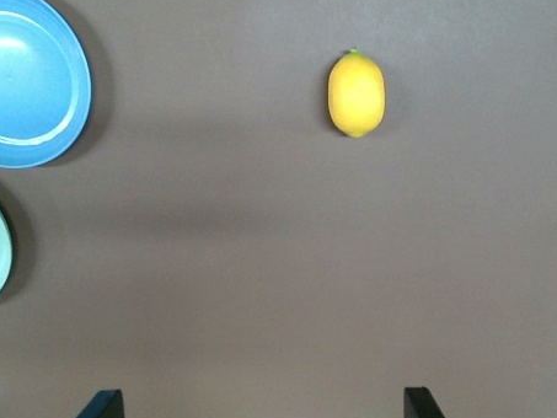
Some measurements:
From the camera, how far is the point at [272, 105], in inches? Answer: Around 21.5 inches.
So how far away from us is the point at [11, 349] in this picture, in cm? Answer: Depth: 64.6 centimeters.
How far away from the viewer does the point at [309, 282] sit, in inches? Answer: The depth is 23.9 inches.
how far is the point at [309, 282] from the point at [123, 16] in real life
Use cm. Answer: I get 37.5 centimeters.
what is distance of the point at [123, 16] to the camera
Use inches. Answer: 20.7 inches.
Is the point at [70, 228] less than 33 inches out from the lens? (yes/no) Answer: yes
